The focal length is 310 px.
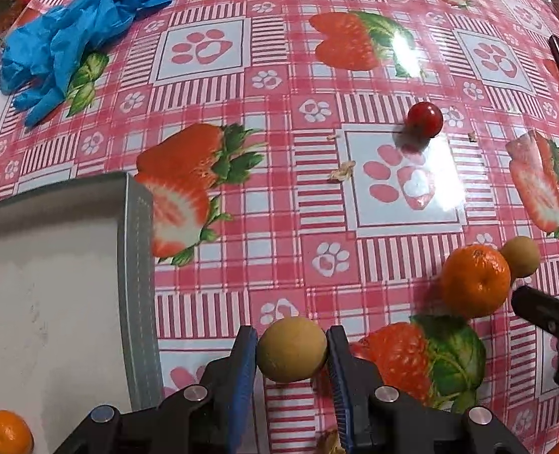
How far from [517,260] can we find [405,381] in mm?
97

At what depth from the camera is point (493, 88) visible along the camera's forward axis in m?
0.195

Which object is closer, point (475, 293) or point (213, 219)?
point (475, 293)

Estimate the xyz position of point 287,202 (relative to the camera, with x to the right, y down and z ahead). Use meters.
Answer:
(0.004, -0.014, 0.173)

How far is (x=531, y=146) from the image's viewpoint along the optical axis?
0.179 meters

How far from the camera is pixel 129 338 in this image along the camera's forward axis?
0.121m

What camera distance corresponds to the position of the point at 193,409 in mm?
69

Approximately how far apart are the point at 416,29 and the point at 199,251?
25.1 cm

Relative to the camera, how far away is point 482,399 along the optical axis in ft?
0.450

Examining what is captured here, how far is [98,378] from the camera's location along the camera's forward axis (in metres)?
0.146

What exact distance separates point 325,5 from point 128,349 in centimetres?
28.8

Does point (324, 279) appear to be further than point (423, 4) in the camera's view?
No

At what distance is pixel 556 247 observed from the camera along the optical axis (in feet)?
0.518

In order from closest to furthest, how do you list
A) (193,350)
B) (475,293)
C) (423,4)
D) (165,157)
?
(475,293) < (193,350) < (165,157) < (423,4)

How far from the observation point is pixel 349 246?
16.5 cm

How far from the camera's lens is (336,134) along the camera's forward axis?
7.21 inches

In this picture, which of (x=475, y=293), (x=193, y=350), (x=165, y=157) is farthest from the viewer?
(x=165, y=157)

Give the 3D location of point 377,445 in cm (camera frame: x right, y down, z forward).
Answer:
(2.4, 5.4, 6.1)

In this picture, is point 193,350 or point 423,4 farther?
point 423,4

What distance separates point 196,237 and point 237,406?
110mm

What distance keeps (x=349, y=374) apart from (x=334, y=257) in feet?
0.274

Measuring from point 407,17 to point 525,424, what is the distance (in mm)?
339

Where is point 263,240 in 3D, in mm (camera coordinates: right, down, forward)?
(-8, 7, 168)
